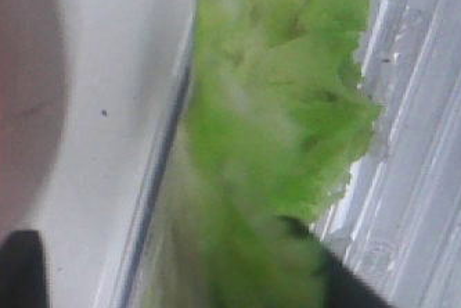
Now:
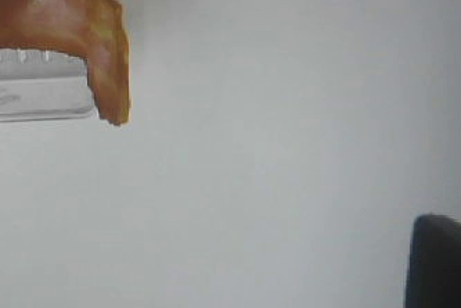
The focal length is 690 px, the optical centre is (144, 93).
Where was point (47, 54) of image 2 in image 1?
out of view
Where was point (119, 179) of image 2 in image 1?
out of view
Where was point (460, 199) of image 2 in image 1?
out of view
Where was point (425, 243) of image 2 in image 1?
on the gripper
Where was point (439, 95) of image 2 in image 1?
out of view
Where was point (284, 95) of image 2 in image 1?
out of view
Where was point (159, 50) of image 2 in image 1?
out of view
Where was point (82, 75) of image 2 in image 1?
out of view
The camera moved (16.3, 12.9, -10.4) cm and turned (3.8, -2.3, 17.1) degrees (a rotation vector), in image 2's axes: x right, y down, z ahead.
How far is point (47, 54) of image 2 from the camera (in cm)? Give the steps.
In image 1: out of view, so can't triangulate
Depth by eye ≈ 29.6 cm
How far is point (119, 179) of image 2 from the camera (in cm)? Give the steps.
In image 1: out of view, so can't triangulate
Depth by eye ≈ 30.6 cm
